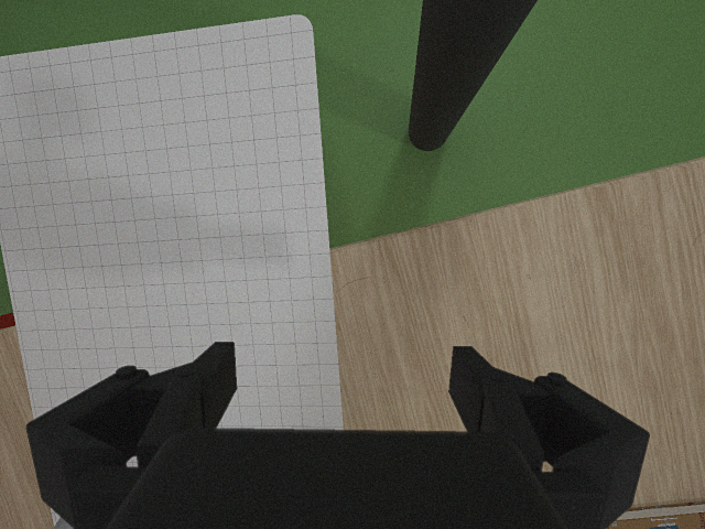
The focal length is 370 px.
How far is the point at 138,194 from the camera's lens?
259mm

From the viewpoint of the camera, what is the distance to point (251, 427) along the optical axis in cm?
27.3

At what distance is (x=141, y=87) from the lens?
248mm

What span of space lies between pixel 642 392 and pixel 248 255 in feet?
0.884

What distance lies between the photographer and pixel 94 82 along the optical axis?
0.252 metres

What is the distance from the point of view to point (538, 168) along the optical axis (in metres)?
0.818

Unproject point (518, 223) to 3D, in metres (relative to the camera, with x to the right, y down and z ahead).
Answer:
(0.102, -0.026, 0.231)

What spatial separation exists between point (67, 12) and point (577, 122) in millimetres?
1207

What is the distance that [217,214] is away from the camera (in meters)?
0.254

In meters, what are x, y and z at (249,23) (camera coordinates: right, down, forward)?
(-0.064, -0.151, 0.234)

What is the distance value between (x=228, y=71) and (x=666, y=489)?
391mm

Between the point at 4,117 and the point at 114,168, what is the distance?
8.8cm

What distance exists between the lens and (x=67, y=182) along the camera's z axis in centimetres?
26.4

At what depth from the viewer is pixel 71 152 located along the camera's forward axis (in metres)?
0.261

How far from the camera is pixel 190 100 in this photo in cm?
24.5

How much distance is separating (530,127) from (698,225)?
67.5cm

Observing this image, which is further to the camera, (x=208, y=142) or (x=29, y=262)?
(x=29, y=262)

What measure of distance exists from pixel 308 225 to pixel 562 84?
80.2 cm

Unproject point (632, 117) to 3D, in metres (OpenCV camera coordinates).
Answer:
(0.586, -0.308, 0.783)

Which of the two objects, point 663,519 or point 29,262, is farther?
point 29,262
